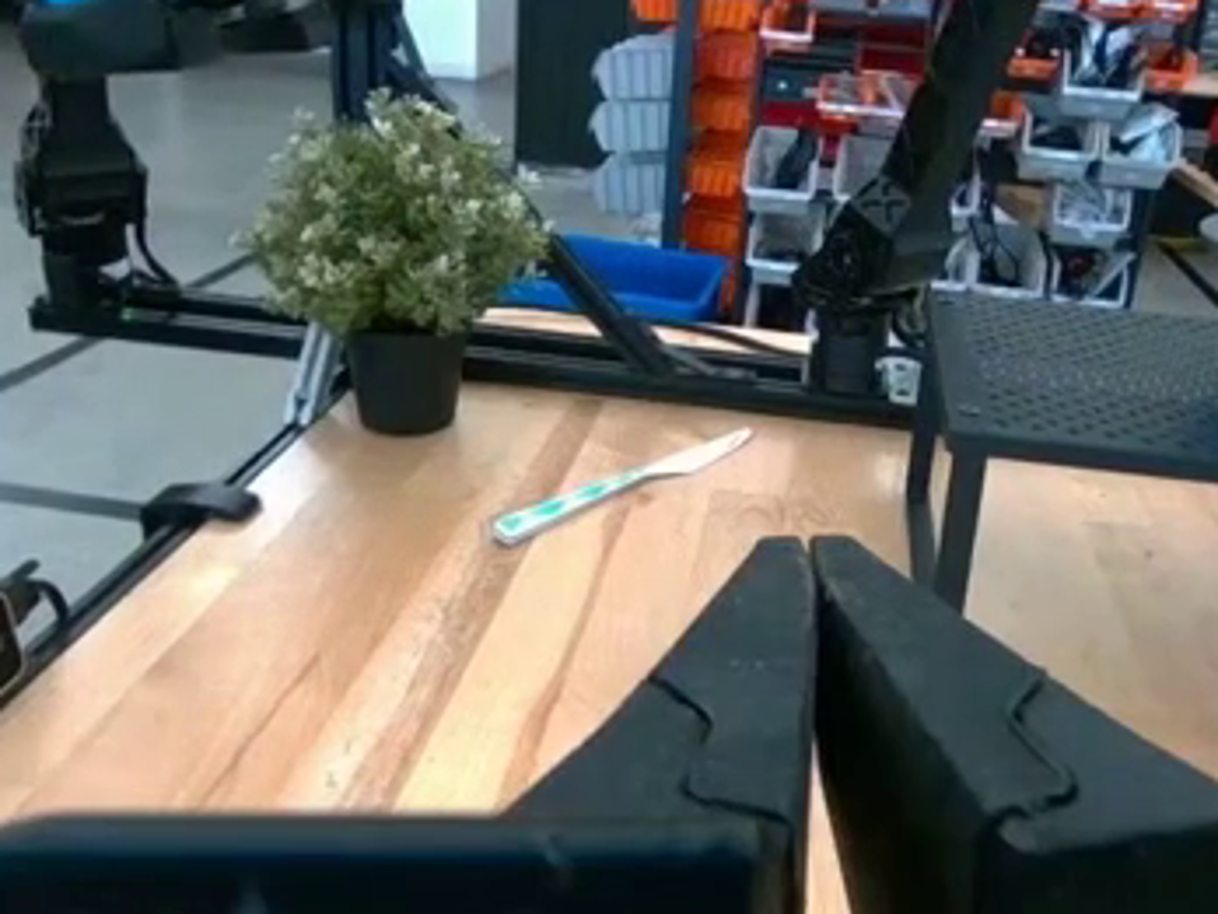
If this photo were flipped top-to-bottom, on which side would the bushy green plant appear, right or left?
left
Counting pixel columns from the left edge, does the bushy green plant come after the middle column?
no
